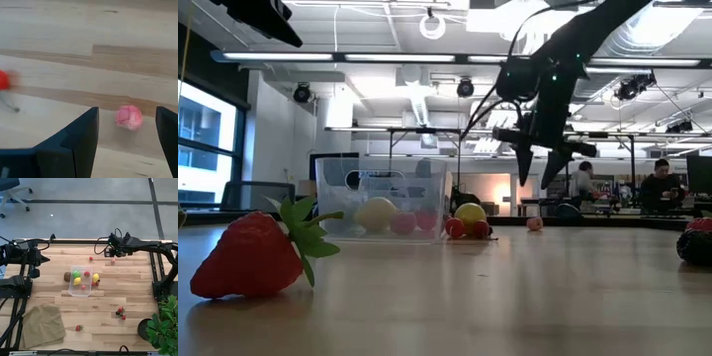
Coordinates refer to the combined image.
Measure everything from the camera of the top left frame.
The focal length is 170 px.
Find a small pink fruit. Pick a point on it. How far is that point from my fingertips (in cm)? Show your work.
Where the fingertips would meet: pixel (129, 113), depth ≈ 10.9 cm
Small pink fruit: pixel (129, 117), depth ≈ 16.8 cm
Forward = object depth − fingertip depth = 16.8 − 10.9 = 5.9 cm
Right of the fingertips ≈ 0.6 cm
Down from the fingertips ≈ 1.4 cm
Straight-line distance = √(forward² + right² + down²) = √(5.9² + 0.6² + 1.4²) = 6.1 cm
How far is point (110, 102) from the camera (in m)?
0.19
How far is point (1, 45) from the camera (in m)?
0.21
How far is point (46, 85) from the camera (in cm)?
20.4
